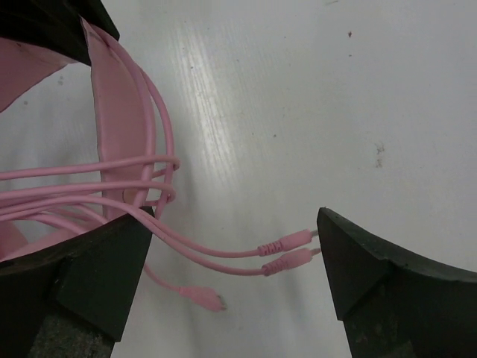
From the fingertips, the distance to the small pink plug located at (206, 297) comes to 0.179 m.
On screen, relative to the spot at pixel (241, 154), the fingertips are lower.
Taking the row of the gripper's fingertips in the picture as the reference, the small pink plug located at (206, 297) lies below it.
